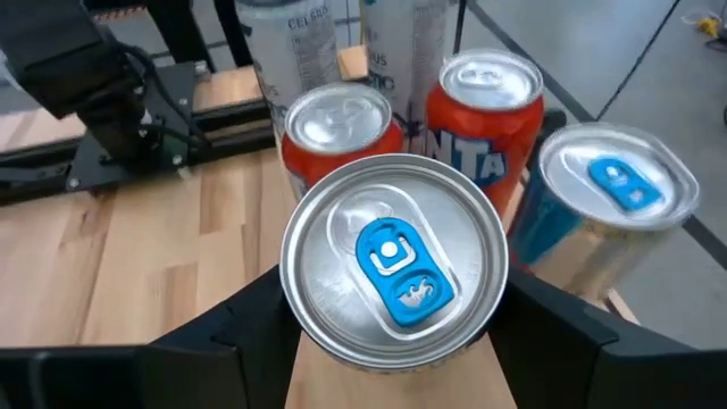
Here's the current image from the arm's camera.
(1) Which way across the photo must the white can @ column 289, row 28 be dragged so that it reaches the blue-and-silver can @ column 611, row 193? Answer right or left. Return JSON.
Solution: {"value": "right"}
(2) To bring the blue-and-silver can @ column 611, row 193 to the beverage can @ column 394, row 256, should the robot move it toward the left or the right side of the image? Return JSON.
Solution: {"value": "left"}
(3) Depth from the camera, the beverage can @ column 394, row 256 as reference: is the white can @ column 289, row 28 farther or closer? Return JSON.
Solution: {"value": "farther"}
(4) Is the width of the beverage can @ column 394, row 256 shorter than 100 mm? Return JSON.
Solution: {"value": true}
(5) Against the orange can @ column 342, row 130, is the blue-and-silver can @ column 611, row 193 positioned right or left in this shot? Return JSON.
Solution: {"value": "right"}
(6) Which way, closer to the camera or farther from it, must the beverage can @ column 394, row 256 be carried to arrive at the blue-and-silver can @ column 611, row 193? Return JSON.
Solution: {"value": "farther"}
(7) Is the beverage can @ column 394, row 256 supposed to come closer to the camera or go farther from the camera to get to the orange can @ column 342, row 130? Return JSON.
Solution: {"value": "farther"}
